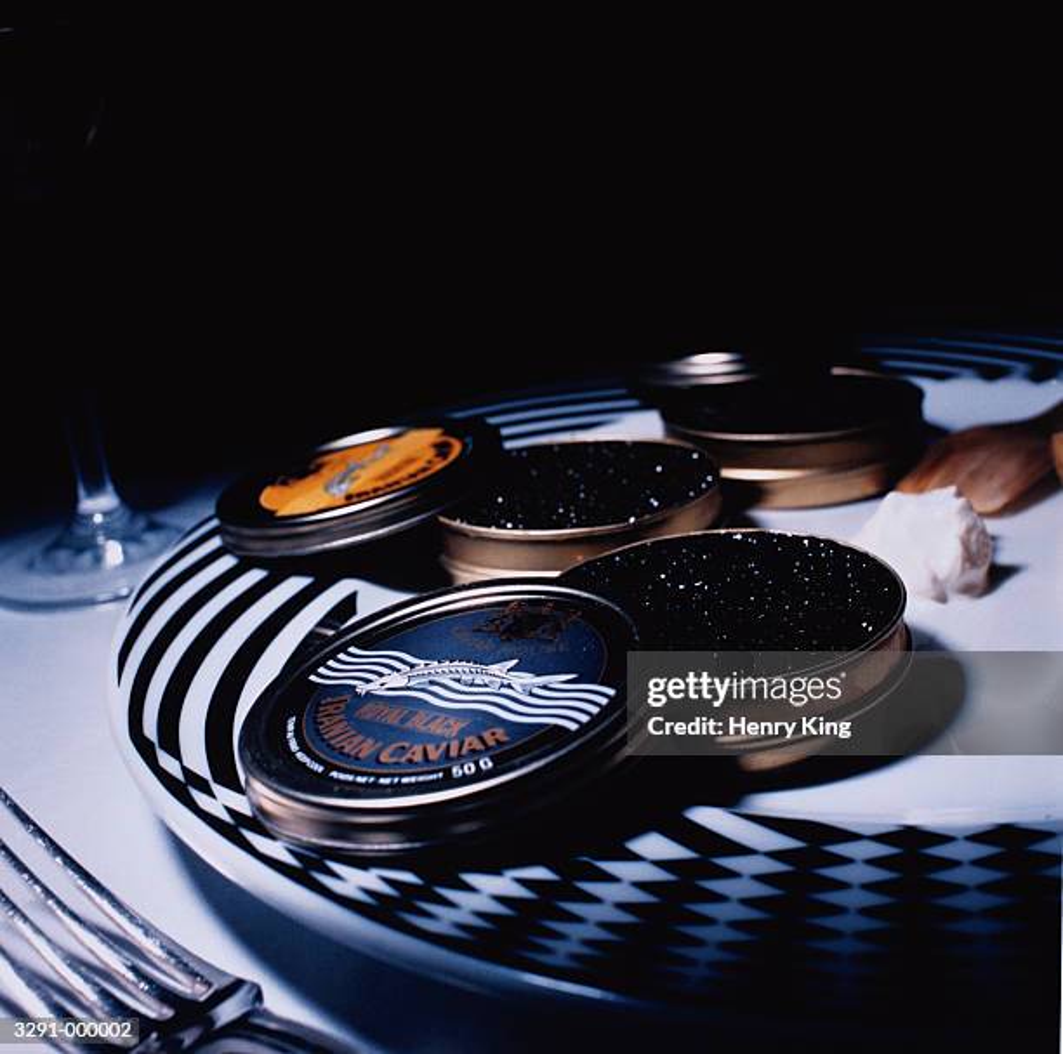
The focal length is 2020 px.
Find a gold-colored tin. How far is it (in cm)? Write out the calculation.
Location: (805, 436)
Opposite edges: (666, 429), (919, 436)
Size in pixels = sqrt((919 - 666)^2 + (436 - 429)^2) = 253 px
Actual size: about 6.1 cm
Depth = focal length * actual size / size in pixels = 2020 * 6.1 / 253 = 48.7 cm
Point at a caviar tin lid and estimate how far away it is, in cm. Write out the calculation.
Location: (442, 719)
Opposite edges: (247, 789), (636, 639)
Size in pixels = sqrt((636 - 247)^2 + (789 - 639)^2) = 417 px
Actual size: about 7.4 cm
Depth = focal length * actual size / size in pixels = 2020 * 7.4 / 417 = 35.8 cm
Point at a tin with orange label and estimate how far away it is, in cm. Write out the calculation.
Location: (356, 488)
Opposite edges: (221, 533), (499, 443)
Size in pixels = sqrt((499 - 221)^2 + (533 - 443)^2) = 292 px
Actual size: about 7.0 cm
Depth = focal length * actual size / size in pixels = 2020 * 7.0 / 292 = 48.4 cm
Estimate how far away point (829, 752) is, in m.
0.354
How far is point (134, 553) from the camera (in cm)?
51.2
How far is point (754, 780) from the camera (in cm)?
35.1
